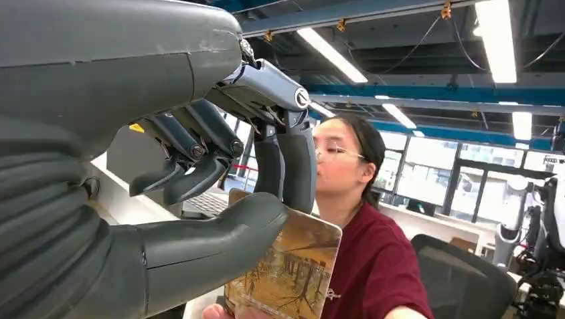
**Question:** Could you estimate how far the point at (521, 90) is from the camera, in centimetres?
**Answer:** Approx. 245.3cm.

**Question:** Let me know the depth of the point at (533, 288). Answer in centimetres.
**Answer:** Approx. 128.0cm.

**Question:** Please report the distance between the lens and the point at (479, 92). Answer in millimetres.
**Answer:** Approx. 2628mm.

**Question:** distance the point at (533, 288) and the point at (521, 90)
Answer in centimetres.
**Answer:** Approx. 192.2cm.

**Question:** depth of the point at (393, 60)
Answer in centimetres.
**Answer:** Approx. 265.3cm.

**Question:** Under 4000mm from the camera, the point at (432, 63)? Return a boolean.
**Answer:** True

